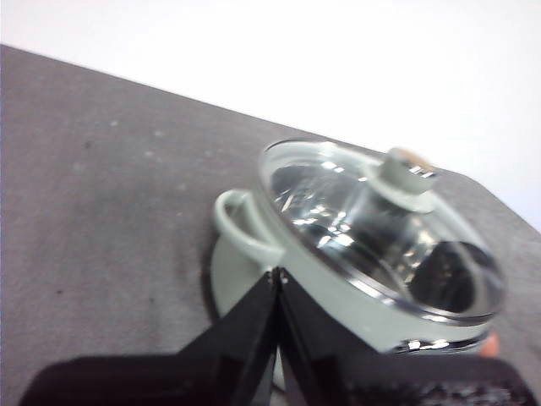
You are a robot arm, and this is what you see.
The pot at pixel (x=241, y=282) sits 17.3 cm from the gripper's fingertips.
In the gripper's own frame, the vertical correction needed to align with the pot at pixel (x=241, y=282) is 9.1 cm down.
